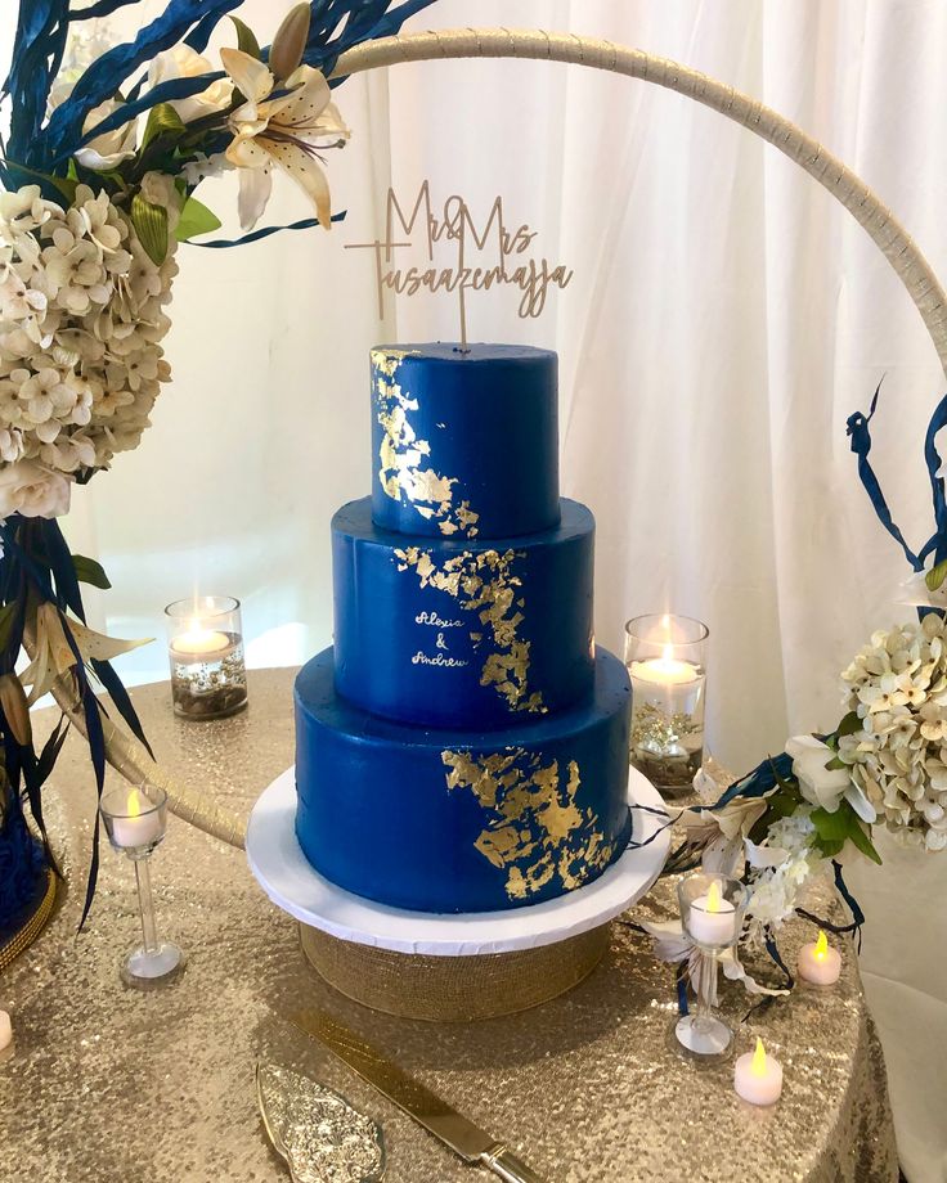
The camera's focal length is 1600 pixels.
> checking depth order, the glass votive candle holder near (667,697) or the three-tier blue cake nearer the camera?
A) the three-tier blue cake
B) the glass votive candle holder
A
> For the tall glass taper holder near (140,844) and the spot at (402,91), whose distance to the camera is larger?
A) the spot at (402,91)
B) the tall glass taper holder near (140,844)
A
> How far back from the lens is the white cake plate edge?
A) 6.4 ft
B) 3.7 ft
B
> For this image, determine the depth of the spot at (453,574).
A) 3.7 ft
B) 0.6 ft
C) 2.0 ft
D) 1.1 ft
A
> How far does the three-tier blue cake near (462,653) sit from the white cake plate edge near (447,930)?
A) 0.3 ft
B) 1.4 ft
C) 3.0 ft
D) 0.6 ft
D
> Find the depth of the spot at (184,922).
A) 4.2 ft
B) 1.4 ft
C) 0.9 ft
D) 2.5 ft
A
